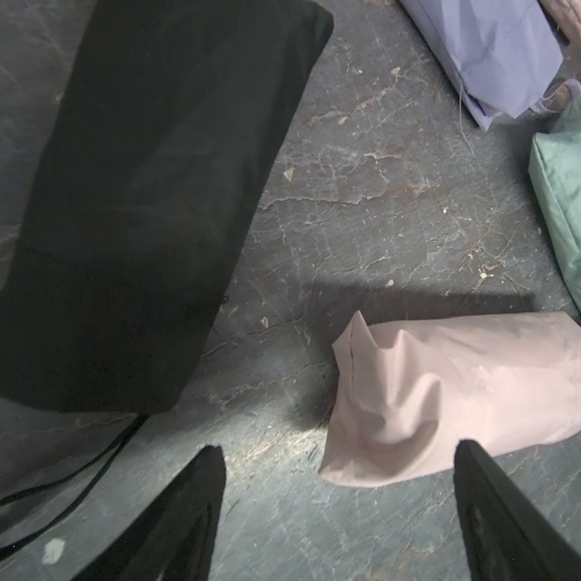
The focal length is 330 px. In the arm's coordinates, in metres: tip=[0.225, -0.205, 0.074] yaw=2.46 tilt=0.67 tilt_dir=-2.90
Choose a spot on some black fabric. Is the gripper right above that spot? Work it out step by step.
Black fabric: pixel (191, 73)
Going straight down, the gripper lands at: (277, 402)
Gap right in the image ~ -0.041 m
Gap up in the image ~ 0.115 m
Image right, in the arm's axes = (cos(yaw), sin(yaw)) = (cos(2.46), sin(2.46)) = (-0.777, 0.630)
Image up, in the arm's axes = (-sin(yaw), cos(yaw)) = (-0.630, -0.777)
Move = gap right * image right + gap up * image up = -0.041 * (-0.777, 0.630) + 0.115 * (-0.630, -0.777) = (-0.041, -0.115) m
Goal = tip + move = (0.225, -0.205) + (-0.041, -0.115) = (0.184, -0.320) m
Length of the move = sqrt((-0.041)**2 + (-0.115)**2) = 0.122 m
Lined up (within 0.02 m)? 0.122 >= 0.02, so no
